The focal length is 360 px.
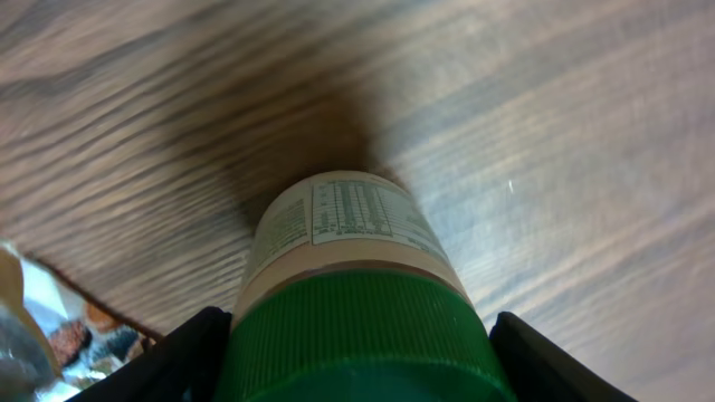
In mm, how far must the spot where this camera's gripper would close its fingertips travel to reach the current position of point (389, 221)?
30

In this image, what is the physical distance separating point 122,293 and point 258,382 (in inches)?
4.53

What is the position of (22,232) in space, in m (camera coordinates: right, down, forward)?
(-0.122, 0.011, 0.131)

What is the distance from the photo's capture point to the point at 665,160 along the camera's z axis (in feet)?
0.473

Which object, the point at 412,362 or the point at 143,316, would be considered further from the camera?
the point at 143,316

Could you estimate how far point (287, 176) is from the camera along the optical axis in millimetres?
131

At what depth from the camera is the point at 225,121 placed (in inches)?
4.74

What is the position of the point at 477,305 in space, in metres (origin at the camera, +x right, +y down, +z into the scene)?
(0.056, 0.049, 0.170)

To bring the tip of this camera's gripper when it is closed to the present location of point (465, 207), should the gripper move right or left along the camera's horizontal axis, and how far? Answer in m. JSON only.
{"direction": "right", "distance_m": 0.043}

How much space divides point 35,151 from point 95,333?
0.071m

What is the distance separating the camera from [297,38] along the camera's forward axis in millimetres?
111

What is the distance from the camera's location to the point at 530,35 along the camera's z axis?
4.63 inches

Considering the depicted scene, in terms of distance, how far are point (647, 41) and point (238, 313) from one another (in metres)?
0.155

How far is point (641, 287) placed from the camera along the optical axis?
0.175m

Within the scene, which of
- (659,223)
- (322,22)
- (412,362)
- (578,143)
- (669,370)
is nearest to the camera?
(412,362)

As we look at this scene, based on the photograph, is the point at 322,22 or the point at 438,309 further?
the point at 322,22

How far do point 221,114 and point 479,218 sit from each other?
105mm

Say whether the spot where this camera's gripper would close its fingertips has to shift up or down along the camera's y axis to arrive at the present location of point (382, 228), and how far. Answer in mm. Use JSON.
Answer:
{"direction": "up", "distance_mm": 27}

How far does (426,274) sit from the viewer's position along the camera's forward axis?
8.5 centimetres

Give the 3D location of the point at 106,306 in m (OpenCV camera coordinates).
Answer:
(-0.104, 0.043, 0.148)

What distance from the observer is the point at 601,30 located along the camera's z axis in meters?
0.119

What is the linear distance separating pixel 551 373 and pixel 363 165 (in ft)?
0.288

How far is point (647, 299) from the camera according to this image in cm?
17.9

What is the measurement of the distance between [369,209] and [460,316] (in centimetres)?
4.0

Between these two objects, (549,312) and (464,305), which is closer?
(464,305)

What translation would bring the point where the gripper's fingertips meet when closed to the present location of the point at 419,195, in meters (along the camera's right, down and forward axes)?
(0.024, -0.036, 0.045)

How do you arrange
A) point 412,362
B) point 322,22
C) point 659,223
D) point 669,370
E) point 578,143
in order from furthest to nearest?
point 669,370, point 659,223, point 578,143, point 322,22, point 412,362
